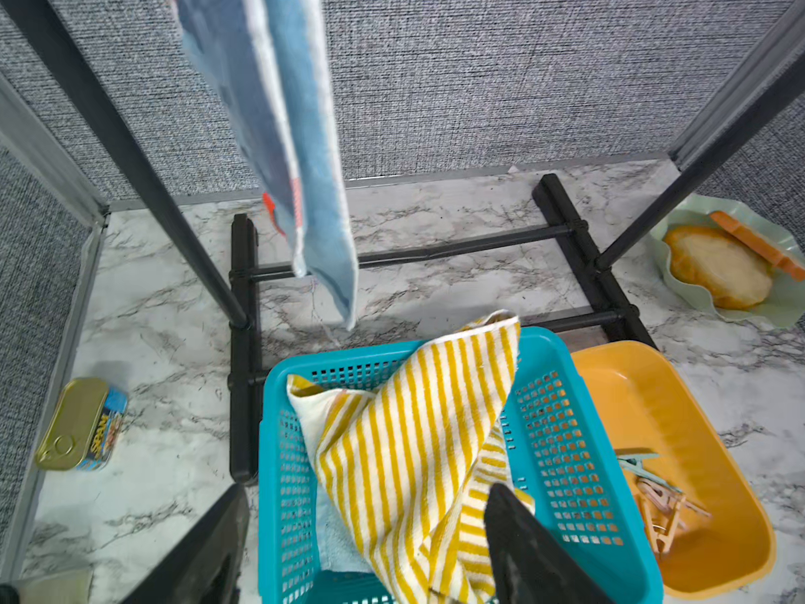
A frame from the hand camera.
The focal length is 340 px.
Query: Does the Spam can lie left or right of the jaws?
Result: Left
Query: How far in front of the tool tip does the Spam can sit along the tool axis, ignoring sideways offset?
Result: 22.6 cm
